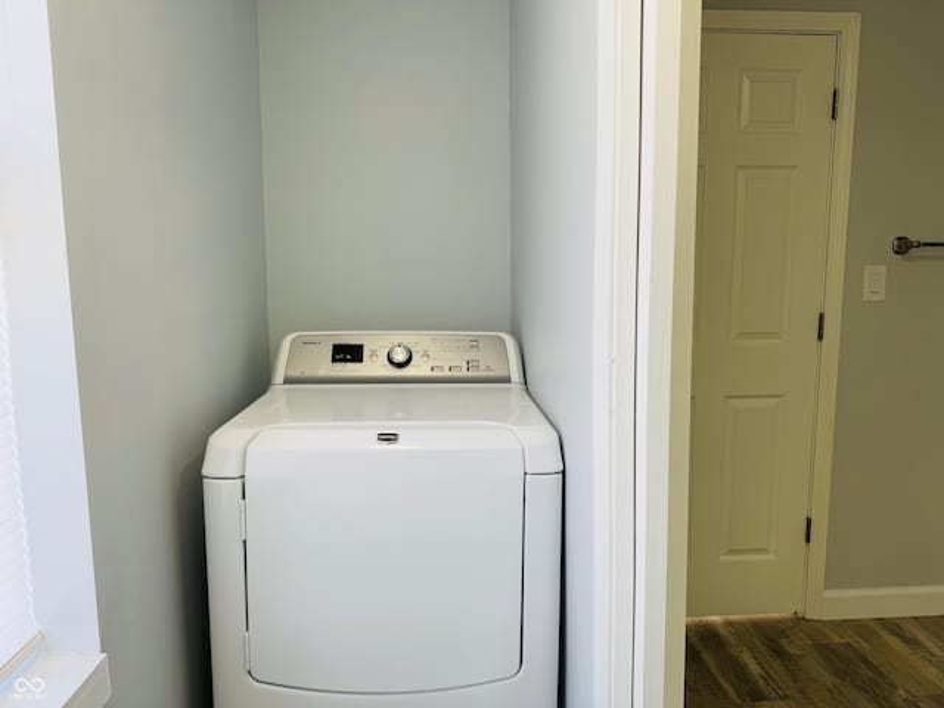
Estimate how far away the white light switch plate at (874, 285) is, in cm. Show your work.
Edges: (876, 264), (873, 301)
Real span ~ 12.7 cm
Apparent span = sqrt((876 - 873)**2 + (301 - 264)**2) = 37 px
Focal length ~ 670 px
Distance from the camera = focal length * real span / apparent span = 670 * 12.7 / 37 = 230.0 cm
